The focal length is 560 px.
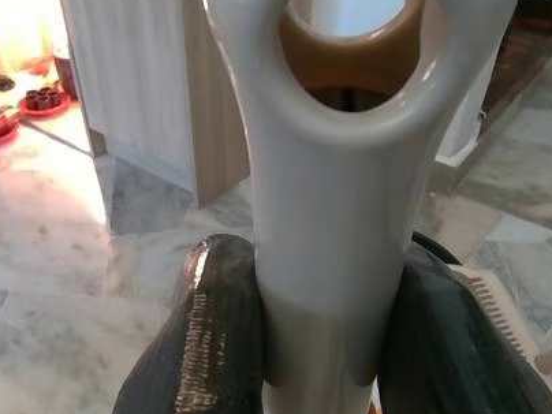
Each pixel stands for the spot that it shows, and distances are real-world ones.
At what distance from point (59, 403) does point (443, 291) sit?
3.172 ft

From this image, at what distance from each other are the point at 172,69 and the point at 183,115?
10.2 centimetres

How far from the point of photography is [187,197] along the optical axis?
1.374 m

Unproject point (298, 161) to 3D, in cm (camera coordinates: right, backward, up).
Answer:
(0.3, -6.3, 0.5)

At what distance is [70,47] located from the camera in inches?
52.39

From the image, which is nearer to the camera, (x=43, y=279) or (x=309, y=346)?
(x=309, y=346)

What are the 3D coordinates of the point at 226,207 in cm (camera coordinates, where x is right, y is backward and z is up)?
(-11.9, -134.8, -0.1)

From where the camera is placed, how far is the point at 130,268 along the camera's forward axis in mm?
1164

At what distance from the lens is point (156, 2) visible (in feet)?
3.538

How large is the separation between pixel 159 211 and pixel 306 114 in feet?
4.270

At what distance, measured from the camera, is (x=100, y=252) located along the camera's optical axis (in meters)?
1.207

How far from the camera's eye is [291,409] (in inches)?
3.66

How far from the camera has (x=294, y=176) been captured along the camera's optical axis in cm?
6.4

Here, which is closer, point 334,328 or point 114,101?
point 334,328

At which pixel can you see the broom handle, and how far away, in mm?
(335,246), 69 mm

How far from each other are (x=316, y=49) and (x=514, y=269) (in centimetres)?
124.3

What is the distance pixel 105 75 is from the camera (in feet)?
4.273

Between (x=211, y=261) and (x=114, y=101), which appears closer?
(x=211, y=261)
